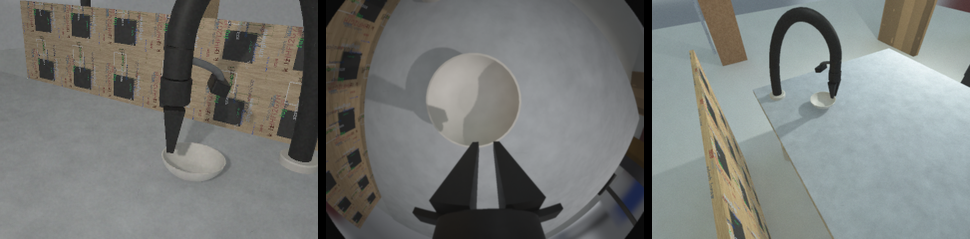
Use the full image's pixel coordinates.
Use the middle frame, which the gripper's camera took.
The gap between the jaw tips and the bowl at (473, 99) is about 81 millimeters.
